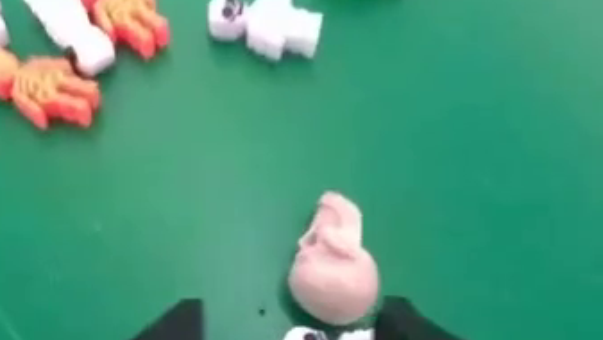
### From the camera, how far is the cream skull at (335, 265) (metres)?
0.133

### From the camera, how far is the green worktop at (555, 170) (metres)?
0.174

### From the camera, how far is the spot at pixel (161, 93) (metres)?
0.162

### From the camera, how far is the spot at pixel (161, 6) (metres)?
0.174

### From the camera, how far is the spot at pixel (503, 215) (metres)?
0.164

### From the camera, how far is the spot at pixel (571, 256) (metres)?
0.162

